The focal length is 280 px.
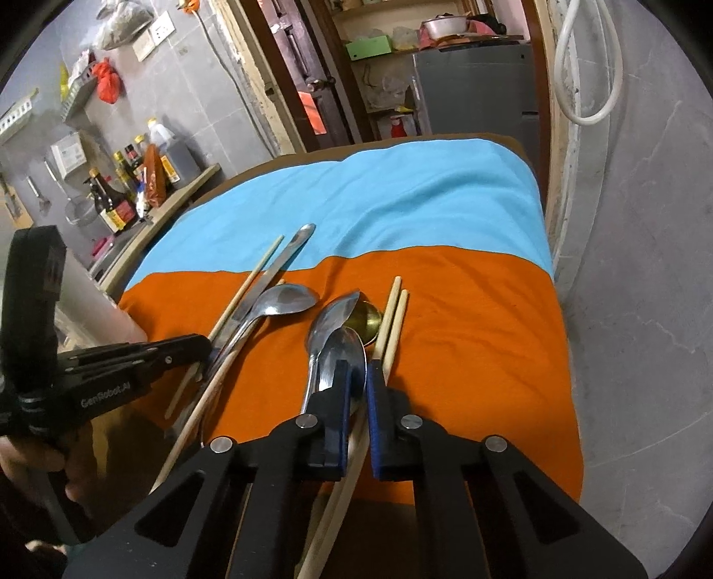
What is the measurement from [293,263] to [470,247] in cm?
13.8

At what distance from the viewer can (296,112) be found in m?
0.623

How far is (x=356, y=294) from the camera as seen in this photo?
16.0cm

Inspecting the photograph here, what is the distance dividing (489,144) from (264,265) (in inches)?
9.60

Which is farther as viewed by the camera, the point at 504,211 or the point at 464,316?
the point at 504,211

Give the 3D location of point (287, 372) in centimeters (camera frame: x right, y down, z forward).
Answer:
(-3.9, 4.4, 15.4)

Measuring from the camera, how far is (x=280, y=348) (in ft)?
0.548

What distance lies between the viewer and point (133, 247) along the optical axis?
477mm

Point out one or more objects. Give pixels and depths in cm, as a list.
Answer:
- spoon bowl (343, 352): 13.3 cm

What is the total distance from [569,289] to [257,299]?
3.312 ft

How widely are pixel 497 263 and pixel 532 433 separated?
0.109 metres

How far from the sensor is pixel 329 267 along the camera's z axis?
200 millimetres

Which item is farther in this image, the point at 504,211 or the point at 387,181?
the point at 387,181

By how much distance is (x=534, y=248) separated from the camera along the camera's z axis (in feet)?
0.559

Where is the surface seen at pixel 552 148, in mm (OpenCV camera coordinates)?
(511, -382, 484)

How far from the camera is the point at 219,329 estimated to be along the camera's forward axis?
0.195 meters

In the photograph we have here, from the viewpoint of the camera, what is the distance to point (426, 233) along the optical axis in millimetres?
191

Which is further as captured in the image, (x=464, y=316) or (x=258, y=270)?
(x=258, y=270)
